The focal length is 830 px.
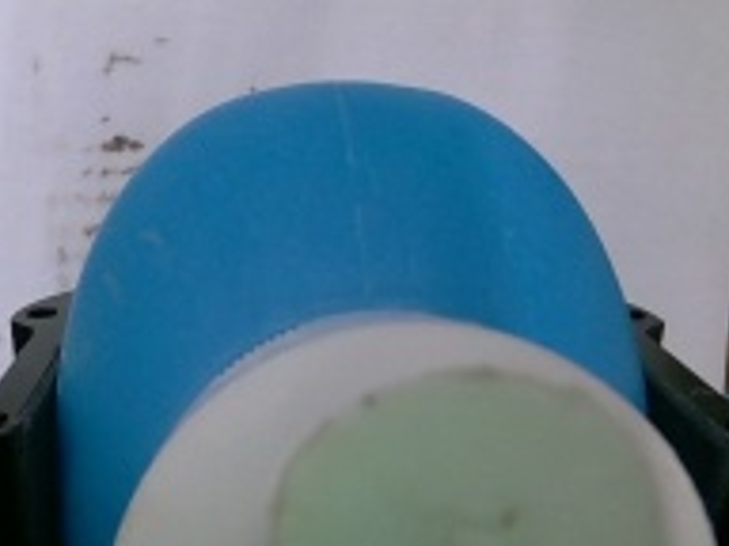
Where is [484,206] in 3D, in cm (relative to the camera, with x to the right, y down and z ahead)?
(1.2, -0.7, 9.0)

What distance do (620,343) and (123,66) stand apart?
278mm

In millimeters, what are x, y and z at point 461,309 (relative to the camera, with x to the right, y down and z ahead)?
(9, 4, 81)

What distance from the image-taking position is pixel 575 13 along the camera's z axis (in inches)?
13.10

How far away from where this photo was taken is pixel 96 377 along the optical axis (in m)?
0.083

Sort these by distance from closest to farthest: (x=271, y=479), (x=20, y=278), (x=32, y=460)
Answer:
(x=271, y=479), (x=32, y=460), (x=20, y=278)

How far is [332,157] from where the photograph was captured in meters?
0.089

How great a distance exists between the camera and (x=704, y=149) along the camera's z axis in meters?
0.334

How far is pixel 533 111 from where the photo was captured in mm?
331

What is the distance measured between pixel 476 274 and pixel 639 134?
0.271 metres

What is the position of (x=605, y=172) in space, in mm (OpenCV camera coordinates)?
(90, -38, 332)

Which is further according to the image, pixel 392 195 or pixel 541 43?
pixel 541 43

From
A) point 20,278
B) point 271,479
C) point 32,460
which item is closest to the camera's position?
point 271,479

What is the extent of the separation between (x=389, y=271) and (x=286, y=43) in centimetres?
26.4

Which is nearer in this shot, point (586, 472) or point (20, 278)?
point (586, 472)

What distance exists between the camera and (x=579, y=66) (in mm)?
333

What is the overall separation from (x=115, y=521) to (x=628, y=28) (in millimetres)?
306

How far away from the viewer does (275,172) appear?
0.087 metres

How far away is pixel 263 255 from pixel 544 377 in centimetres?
3.1

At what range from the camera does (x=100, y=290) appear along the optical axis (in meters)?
0.088

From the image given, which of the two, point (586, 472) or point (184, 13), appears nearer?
point (586, 472)

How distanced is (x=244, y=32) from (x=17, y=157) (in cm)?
10.4

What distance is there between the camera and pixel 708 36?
1.099ft
